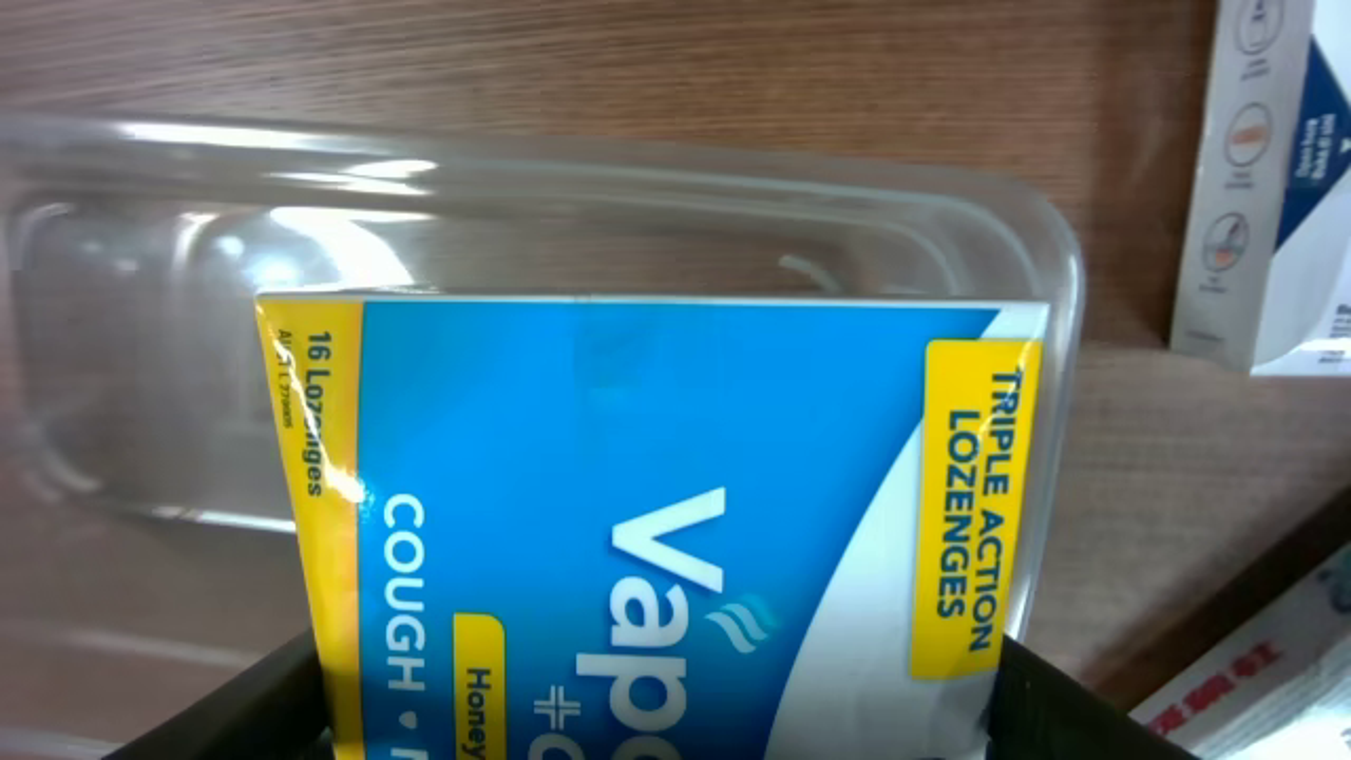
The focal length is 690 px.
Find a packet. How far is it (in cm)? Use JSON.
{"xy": [659, 503], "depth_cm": 7.1}
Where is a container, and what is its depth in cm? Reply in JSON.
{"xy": [176, 214], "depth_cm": 22.1}
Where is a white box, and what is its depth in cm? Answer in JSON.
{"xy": [1263, 281], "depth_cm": 16.4}
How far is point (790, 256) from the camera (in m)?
0.206
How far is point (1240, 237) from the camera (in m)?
0.173
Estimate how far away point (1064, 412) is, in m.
0.209
